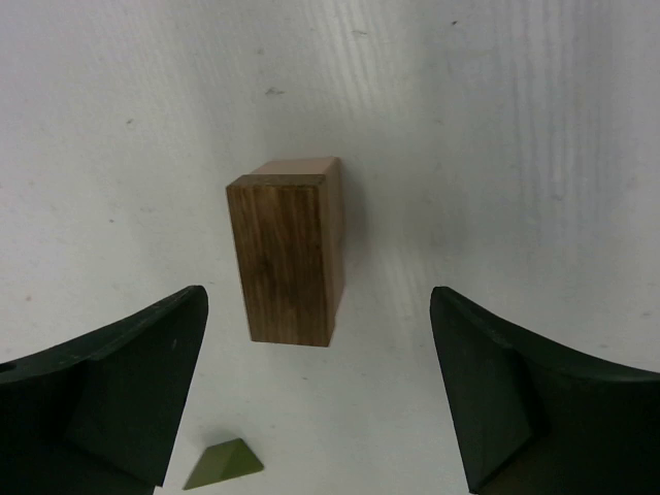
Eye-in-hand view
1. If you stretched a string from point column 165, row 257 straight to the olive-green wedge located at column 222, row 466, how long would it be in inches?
Straight line: 4.7 in.
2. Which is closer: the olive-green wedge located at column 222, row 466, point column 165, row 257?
Point column 165, row 257 is nearer.
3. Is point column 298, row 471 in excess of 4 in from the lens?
Yes
